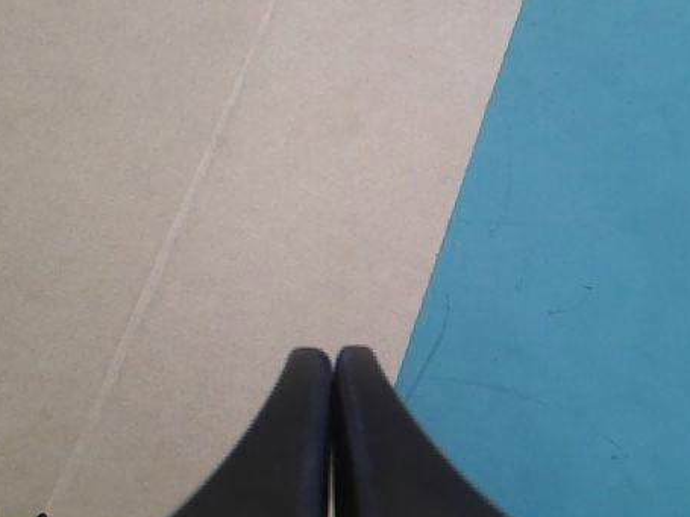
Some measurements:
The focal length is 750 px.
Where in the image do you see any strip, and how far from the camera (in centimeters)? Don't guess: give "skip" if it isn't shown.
column 654, row 256, 31.1cm
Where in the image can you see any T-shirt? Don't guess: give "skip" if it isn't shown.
skip
